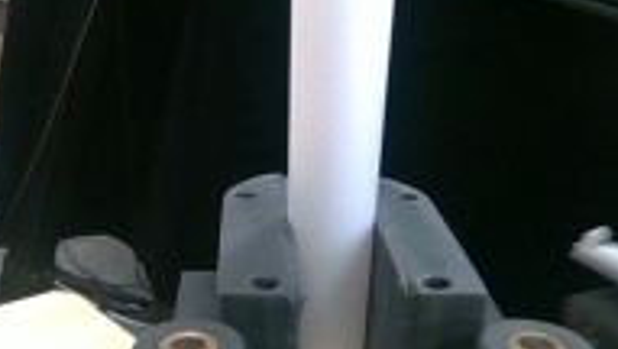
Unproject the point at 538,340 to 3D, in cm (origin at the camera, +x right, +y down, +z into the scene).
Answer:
(2.4, 1.7, 7.5)

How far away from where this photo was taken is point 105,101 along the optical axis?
1.536 m

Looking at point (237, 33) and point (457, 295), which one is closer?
point (457, 295)

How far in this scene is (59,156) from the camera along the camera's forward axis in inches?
58.38

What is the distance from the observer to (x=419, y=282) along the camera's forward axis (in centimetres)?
8.1

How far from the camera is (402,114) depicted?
1234 millimetres

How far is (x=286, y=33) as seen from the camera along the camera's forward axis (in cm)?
136.4

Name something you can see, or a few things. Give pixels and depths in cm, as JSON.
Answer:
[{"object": "strip", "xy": [344, 17], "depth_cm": 8.5}]

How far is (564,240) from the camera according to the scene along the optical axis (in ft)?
3.655

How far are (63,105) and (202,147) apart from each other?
30.4cm

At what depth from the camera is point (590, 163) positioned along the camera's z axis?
1.083 meters

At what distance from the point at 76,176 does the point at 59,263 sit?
10.65 inches

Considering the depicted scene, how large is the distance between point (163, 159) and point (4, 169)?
1.133 feet

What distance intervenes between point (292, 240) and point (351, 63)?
0.95 inches

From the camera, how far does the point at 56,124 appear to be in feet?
4.756

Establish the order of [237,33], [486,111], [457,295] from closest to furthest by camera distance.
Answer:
[457,295], [486,111], [237,33]

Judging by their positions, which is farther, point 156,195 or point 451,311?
point 156,195

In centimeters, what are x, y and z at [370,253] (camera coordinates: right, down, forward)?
(0.8, 1.1, 9.7)
